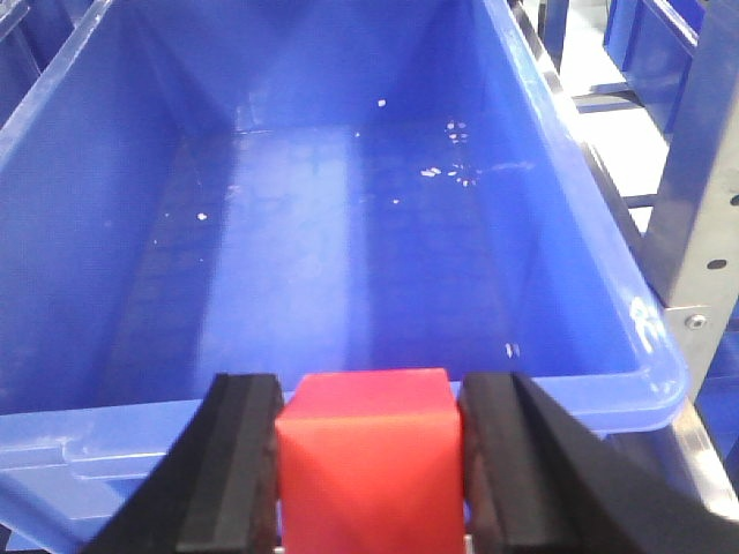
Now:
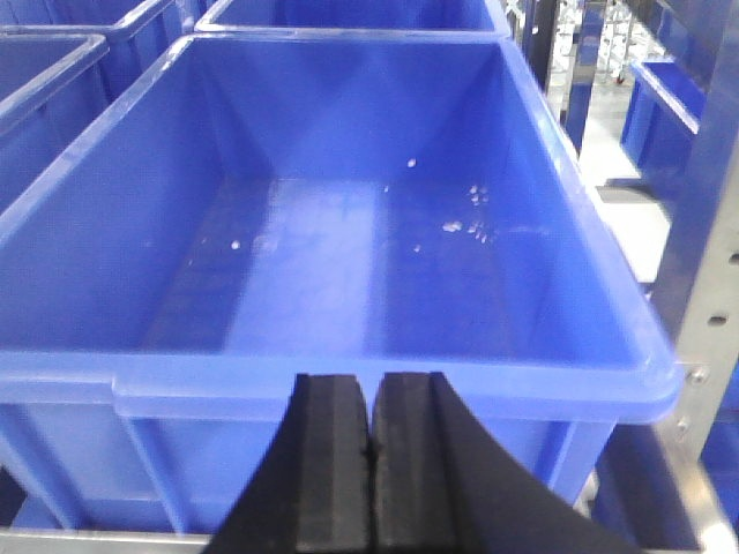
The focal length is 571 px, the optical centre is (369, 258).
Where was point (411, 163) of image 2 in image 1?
[382, 103]
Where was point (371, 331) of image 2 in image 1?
[355, 300]
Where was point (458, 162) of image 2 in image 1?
[432, 96]
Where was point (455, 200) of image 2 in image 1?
[432, 139]
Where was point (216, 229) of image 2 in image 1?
[179, 198]
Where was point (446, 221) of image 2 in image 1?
[424, 165]
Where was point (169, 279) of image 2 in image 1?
[134, 264]
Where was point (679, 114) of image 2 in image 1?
[665, 11]
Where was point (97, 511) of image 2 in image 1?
[87, 538]
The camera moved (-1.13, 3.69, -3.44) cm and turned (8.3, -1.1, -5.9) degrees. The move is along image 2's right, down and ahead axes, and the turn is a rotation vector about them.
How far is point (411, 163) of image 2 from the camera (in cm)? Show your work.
Match in image 1: (382, 103)
Lens distortion: small
Without the rotation = (382, 103) rotated by (-8.3, 1.1, 5.9) degrees = (404, 191)
Shift in y = 191 − 163 = 28 px
Pixels from centre = 191 − 258 = -67 px
Depth = (focal length × move down − pixels from centre × move ahead) / shift = (571 × 3.69 − (-67) × (-3.44)) / 28 = (2106.99 − 230.48) / 28 = 1876.51 / 28 = 67.0 cm
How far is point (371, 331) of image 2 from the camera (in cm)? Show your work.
Match in image 1: (355, 300)
Lens distortion: small
Without the rotation = (355, 300) rotated by (-8.3, 1.1, 5.9) degrees = (357, 383)
Shift in y = 383 − 331 = 52 px
Pixels from centre = 383 − 258 = 125 px
Depth = (focal length × move down − pixels from centre × move ahead) / shift = (571 × 3.69 − 125 × (-3.44)) / 52 = (2106.99 − (-430)) / 52 = 2536.99 / 52 = 48.8 cm
